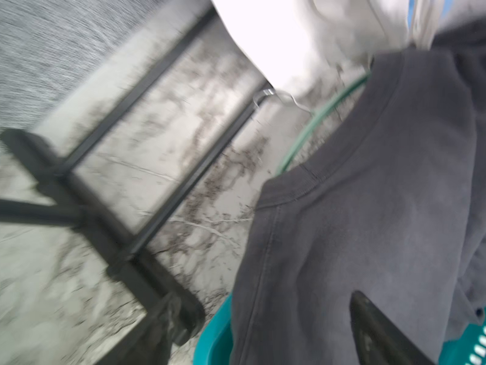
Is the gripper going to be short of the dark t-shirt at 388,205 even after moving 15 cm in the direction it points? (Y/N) N
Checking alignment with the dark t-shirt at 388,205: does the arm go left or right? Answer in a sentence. For alignment with the dark t-shirt at 388,205, the direction of travel is right.
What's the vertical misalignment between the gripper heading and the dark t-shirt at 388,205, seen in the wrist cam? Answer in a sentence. In the eye-in-hand camera, the up/down gap between the gripper's aim and the dark t-shirt at 388,205 is 1 cm up.
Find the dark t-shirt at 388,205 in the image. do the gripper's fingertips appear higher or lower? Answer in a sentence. The gripper's fingertips are lower in the image.
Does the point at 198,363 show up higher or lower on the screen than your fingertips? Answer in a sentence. The point at 198,363 is lower in the picture.
